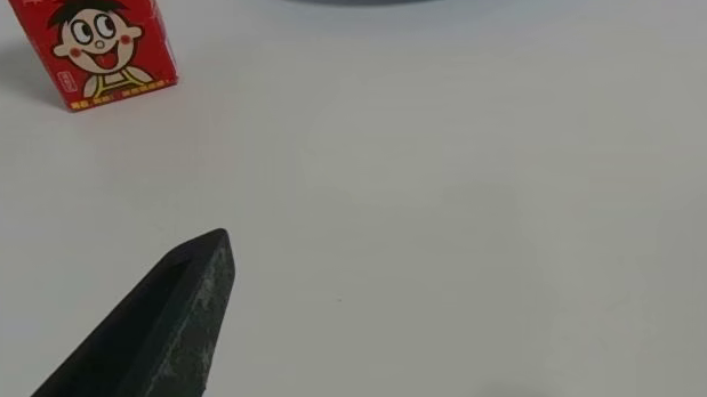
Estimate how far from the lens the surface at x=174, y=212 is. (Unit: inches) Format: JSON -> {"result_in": 11}
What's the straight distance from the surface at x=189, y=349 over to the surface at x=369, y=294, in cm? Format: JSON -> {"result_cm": 13}
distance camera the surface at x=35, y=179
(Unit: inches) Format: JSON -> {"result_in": 12}
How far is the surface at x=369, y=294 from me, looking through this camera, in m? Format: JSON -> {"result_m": 0.23}
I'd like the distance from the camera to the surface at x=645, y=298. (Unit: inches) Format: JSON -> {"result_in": 8}
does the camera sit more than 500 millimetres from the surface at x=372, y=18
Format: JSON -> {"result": false}
